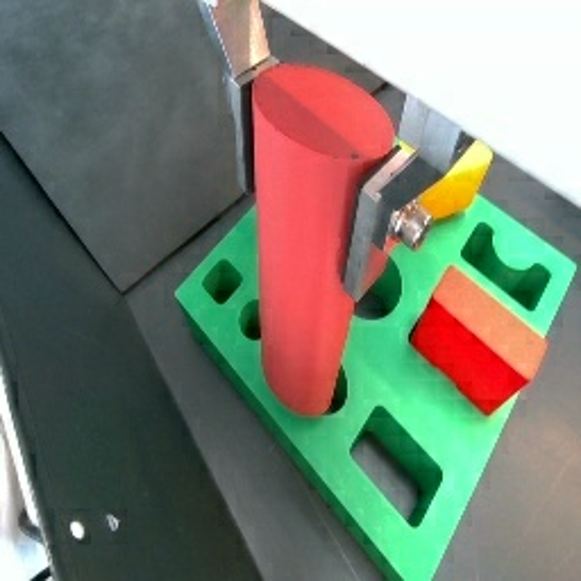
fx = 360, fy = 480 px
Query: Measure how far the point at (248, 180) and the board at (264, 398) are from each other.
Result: approx. 5.0 in
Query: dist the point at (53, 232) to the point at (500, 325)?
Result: approx. 12.9 in
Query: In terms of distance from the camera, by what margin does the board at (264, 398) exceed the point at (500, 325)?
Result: approx. 1.7 in
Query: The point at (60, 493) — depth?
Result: approx. 5.9 in
